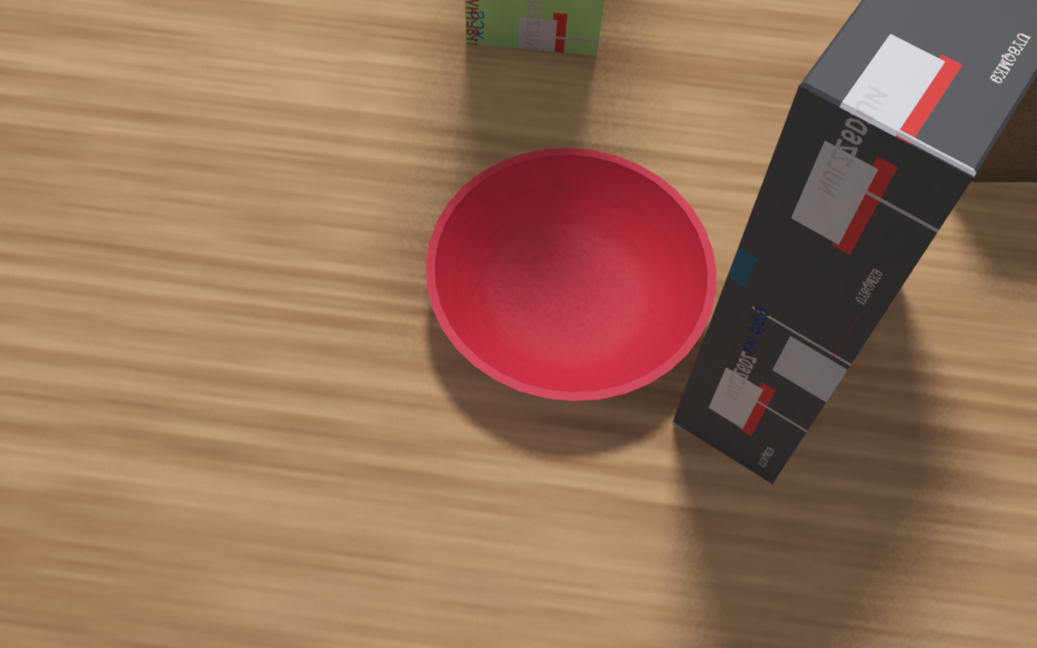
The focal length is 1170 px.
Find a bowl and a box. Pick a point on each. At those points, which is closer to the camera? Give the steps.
Bowl: at (570, 274), depth ≈ 41.4 cm
Box: at (851, 210), depth ≈ 25.5 cm
Comparison: 25.5 < 41.4
Answer: box
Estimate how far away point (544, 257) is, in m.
0.417
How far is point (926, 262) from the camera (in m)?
0.425
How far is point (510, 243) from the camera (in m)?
0.418
